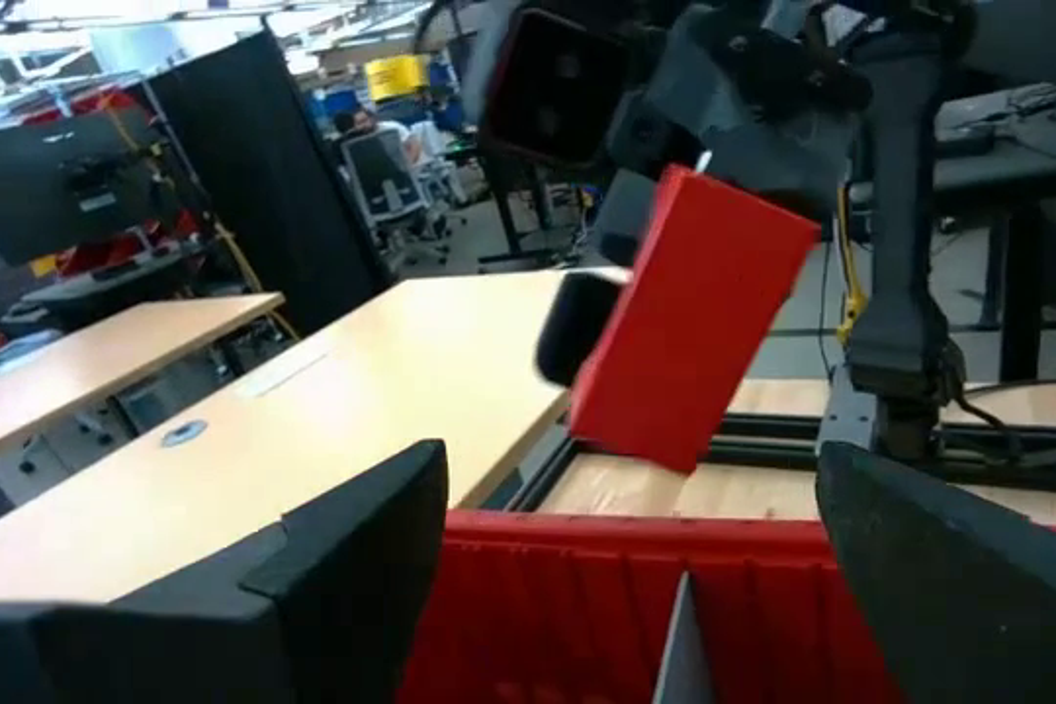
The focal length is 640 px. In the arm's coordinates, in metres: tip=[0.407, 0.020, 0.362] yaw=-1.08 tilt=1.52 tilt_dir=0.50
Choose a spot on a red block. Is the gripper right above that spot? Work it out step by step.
Red block: at (691, 311)
Going straight down, the gripper lands: below the picture
Gap right in the picture ~ 0.016 m
Gap up in the picture ~ 0.024 m
Picture right, in the arm's axes = (cos(yaw), sin(yaw)) = (cos(-1.08), sin(-1.08)) = (0.471, -0.882)
Picture up, in the arm's axes = (-sin(yaw), cos(yaw)) = (0.882, 0.471)
Move = gap right * picture right + gap up * picture up = 0.016 * (0.471, -0.882) + 0.024 * (0.882, 0.471) = (0.029, -0.003) m
Goal = tip + move = (0.407, 0.020) + (0.029, -0.003) = (0.436, 0.017) m
Distance to move = sqrt(0.029**2 + (-0.003)**2) = 0.029 m
Lined up (within 0.02 m)? 0.029 >= 0.02, so no
